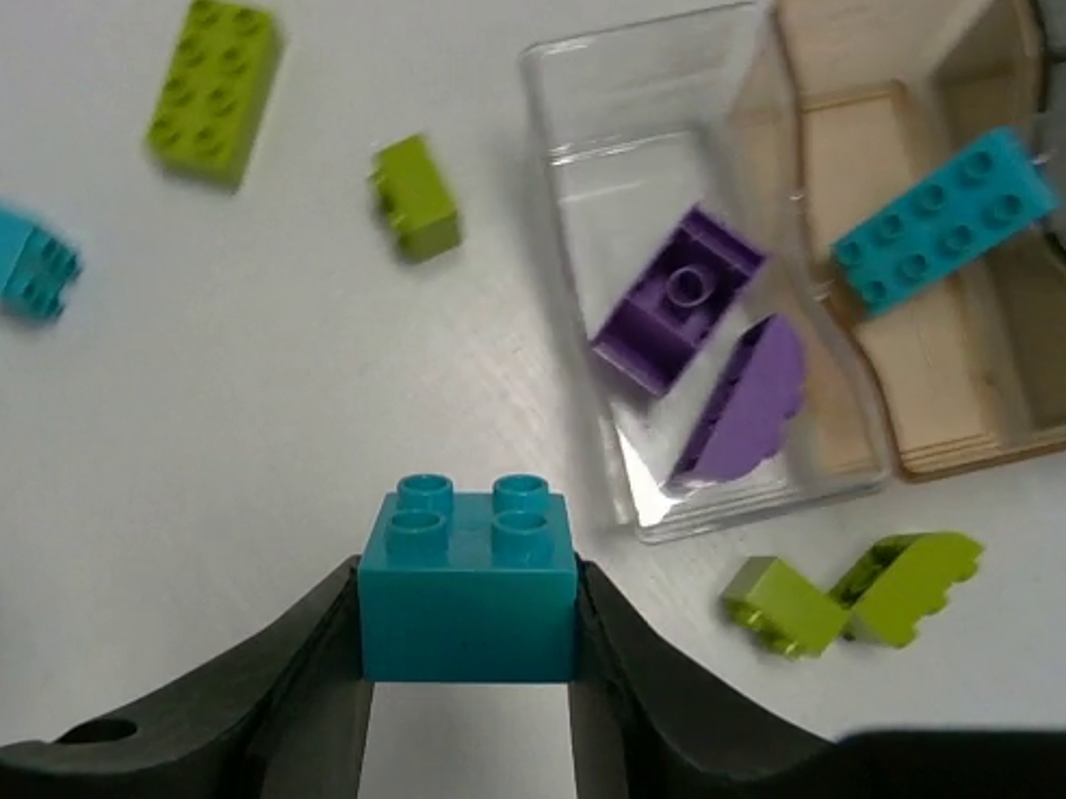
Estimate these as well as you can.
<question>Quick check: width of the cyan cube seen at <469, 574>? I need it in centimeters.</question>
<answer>3.2 cm</answer>
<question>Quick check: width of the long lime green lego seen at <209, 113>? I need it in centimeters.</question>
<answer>3.4 cm</answer>
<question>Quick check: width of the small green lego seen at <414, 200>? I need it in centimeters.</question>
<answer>2.4 cm</answer>
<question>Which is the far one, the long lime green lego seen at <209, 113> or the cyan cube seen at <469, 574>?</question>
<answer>the long lime green lego</answer>
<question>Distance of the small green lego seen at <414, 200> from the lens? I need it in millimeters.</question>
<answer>293 mm</answer>
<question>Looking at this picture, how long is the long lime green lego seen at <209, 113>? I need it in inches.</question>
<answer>2.5 in</answer>
